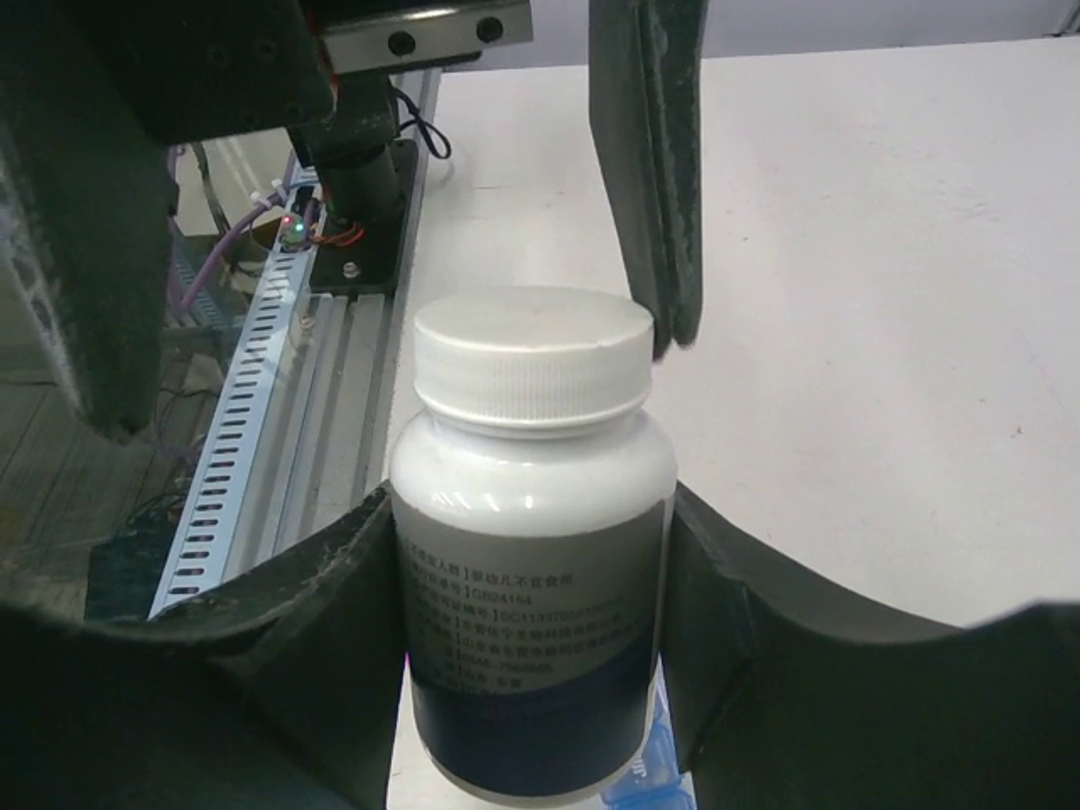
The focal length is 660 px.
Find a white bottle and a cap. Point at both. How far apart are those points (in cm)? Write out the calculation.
White bottle: at (534, 468), depth ≈ 9.7 cm
Cap: at (508, 355), depth ≈ 9.1 cm
Gap across the image ≈ 1.7 cm
Depth gap = 9.7 - 9.1 = 0.6 cm
Total distance = √(gap across the image² + depth gap²) = √(1.7² + 0.6²) = 1.8 cm
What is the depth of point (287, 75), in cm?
13.9
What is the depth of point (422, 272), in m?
0.533
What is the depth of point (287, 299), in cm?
52.4
